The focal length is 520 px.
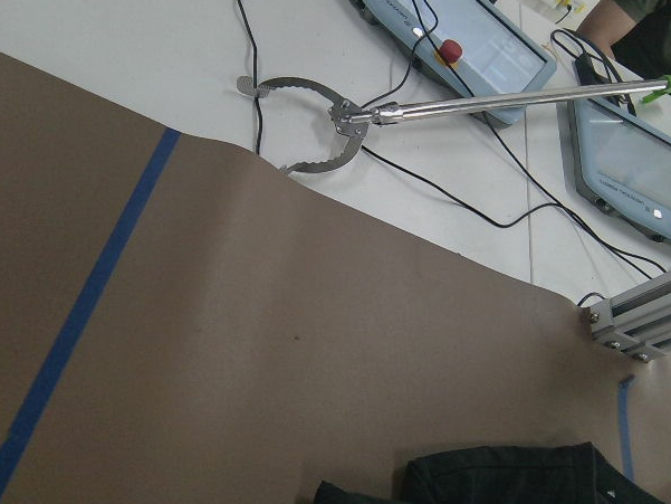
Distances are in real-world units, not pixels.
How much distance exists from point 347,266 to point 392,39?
45.8cm

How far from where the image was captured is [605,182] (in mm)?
715

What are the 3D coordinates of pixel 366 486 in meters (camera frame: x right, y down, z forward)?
(0.018, 0.138, 0.303)

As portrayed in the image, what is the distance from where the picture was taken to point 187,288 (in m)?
0.313

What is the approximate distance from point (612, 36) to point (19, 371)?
4.161 feet

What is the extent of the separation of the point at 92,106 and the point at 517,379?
0.355 m

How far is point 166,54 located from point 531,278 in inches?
18.54

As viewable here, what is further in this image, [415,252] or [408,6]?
[408,6]

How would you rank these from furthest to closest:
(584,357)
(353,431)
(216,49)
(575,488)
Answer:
1. (216,49)
2. (584,357)
3. (575,488)
4. (353,431)

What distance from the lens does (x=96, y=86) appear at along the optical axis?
481mm

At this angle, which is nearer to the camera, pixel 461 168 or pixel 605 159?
pixel 461 168

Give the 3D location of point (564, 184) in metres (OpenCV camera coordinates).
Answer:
(0.320, -0.094, 0.723)

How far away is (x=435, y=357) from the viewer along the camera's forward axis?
366 millimetres

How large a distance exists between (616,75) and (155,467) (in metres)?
1.001

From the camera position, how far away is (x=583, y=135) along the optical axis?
75.0 centimetres

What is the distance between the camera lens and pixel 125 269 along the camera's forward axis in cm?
30.3

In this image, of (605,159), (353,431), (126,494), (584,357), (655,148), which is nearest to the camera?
(126,494)

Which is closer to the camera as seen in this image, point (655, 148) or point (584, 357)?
point (584, 357)

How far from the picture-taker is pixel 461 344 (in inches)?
14.97

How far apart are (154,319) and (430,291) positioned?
0.199 meters

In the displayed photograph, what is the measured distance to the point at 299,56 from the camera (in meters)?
0.617

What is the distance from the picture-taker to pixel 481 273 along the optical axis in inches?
16.63

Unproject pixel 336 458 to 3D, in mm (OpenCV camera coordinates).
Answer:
(1, 121, 303)
